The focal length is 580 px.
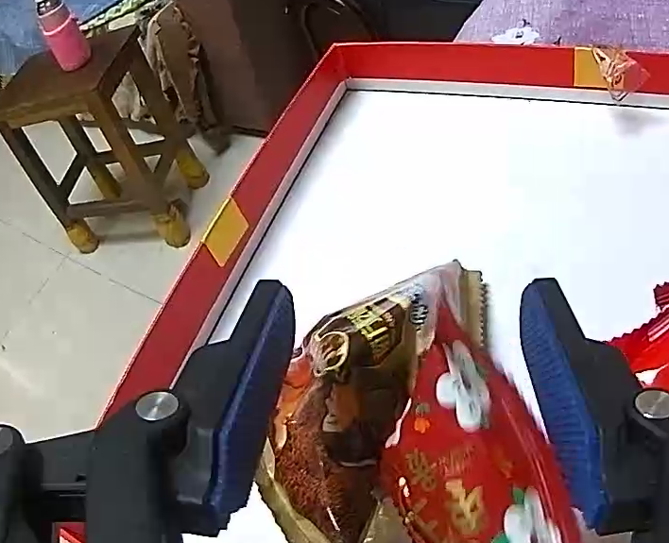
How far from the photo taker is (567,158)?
0.234 m

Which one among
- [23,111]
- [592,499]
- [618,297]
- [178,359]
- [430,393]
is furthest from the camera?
[23,111]

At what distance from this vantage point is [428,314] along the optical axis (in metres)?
0.145

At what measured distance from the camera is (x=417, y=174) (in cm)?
25.1

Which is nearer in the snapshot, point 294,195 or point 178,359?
point 178,359

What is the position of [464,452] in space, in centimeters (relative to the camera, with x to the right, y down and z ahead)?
(2.6, 3.9, 11.7)

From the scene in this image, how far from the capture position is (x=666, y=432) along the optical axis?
70mm

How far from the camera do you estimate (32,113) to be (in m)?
1.104

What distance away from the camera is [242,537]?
0.173 m

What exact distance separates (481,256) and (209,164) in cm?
139.3

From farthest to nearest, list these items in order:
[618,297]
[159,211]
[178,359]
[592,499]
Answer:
1. [159,211]
2. [178,359]
3. [618,297]
4. [592,499]

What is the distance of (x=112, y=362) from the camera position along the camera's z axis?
4.134ft

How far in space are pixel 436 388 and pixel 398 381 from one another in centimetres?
1.3

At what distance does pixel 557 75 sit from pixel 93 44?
1.196 meters

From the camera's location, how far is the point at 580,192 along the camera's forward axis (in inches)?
8.74

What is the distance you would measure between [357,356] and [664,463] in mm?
78

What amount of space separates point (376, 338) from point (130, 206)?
4.426 ft

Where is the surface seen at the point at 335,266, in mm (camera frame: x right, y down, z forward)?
(0, -2, 231)

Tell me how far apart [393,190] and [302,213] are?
0.133 feet

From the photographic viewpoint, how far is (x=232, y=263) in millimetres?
233

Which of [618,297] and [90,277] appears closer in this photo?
[618,297]

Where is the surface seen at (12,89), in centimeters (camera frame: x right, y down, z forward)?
(-75.4, -37.1, 115.1)

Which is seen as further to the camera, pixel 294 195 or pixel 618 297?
pixel 294 195
